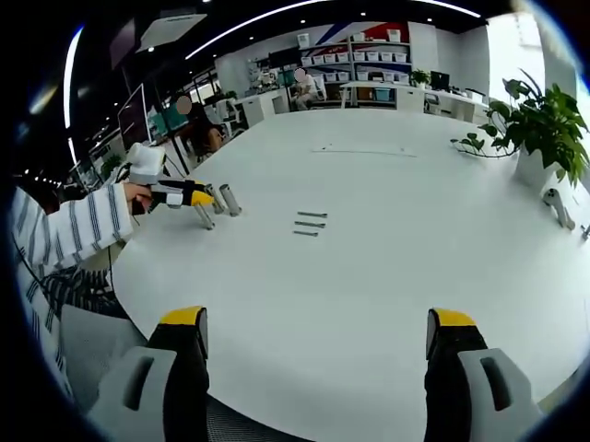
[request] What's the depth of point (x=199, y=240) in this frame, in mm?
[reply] 329
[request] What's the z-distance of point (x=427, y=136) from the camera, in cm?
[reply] 52.5
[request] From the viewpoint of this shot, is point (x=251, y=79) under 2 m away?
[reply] no
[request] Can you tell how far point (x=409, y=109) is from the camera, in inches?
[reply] 83.8
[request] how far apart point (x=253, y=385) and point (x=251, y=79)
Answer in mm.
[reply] 6405
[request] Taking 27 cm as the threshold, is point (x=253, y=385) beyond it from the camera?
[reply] no
